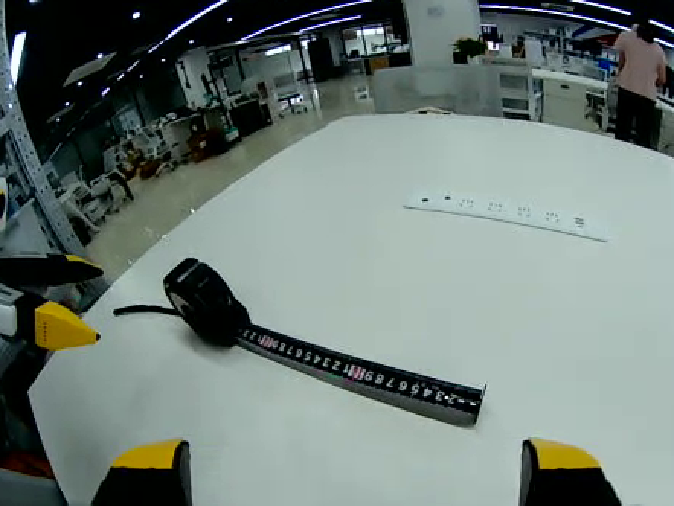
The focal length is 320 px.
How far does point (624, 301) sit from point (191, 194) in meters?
3.590

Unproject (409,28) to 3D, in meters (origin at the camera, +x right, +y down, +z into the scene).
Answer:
(1.070, -3.715, 4.242)

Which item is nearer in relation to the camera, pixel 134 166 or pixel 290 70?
pixel 134 166

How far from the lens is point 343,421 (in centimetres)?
22.3

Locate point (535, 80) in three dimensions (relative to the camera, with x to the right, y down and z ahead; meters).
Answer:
(1.668, -1.587, 2.136)

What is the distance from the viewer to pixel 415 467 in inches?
7.13

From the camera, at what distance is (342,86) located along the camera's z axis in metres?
5.483

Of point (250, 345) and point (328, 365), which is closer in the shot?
point (328, 365)

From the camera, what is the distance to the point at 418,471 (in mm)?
178

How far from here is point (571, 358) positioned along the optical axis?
212 millimetres

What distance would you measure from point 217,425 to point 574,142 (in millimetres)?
897

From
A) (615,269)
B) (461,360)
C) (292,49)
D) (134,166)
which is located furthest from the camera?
(292,49)

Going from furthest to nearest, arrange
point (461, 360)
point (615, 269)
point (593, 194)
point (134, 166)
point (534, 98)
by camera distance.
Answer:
point (134, 166)
point (534, 98)
point (593, 194)
point (615, 269)
point (461, 360)

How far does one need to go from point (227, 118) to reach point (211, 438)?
5.083 meters

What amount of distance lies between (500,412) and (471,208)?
30.5cm

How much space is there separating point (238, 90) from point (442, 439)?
20.423 ft

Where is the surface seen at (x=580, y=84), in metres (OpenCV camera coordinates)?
(2.232, -1.722, 2.118)

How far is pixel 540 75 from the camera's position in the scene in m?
2.115

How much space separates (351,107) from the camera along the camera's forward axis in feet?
15.431

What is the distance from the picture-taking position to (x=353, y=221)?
1.503ft

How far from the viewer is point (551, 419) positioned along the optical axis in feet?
0.584

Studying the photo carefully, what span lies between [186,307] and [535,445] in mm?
312

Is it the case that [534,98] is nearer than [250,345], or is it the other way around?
[250,345]
